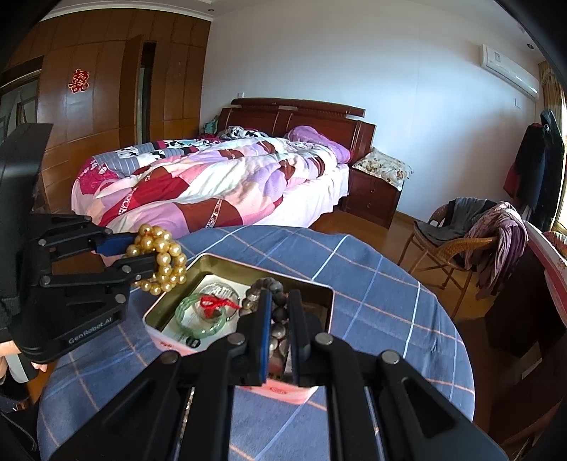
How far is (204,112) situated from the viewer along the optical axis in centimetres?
293.3

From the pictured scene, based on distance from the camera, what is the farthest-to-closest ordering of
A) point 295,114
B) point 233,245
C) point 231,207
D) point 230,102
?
point 230,102 → point 295,114 → point 231,207 → point 233,245

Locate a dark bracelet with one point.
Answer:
[269, 287]

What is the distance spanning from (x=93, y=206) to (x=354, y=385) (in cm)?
109.7

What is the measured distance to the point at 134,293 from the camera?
10.37 inches

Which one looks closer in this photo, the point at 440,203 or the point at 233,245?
the point at 233,245

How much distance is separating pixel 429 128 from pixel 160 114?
11.026 feet

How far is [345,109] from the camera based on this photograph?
1.844m

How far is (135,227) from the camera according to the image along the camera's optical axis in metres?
0.548

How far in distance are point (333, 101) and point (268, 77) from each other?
956 millimetres

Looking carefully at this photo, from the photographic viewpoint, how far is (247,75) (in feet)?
7.561

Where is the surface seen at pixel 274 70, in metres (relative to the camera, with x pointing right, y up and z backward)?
(-0.029, 2.144, -2.103)

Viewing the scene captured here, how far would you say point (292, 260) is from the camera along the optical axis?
0.377 metres

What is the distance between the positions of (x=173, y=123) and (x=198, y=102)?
59.8 centimetres

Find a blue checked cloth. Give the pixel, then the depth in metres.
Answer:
[372, 284], 0.341 metres

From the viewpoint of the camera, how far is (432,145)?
1583mm

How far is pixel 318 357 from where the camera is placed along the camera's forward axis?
70 millimetres

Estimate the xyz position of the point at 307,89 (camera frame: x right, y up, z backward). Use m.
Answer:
(0.351, 1.743, -2.034)

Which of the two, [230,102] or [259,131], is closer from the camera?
[259,131]
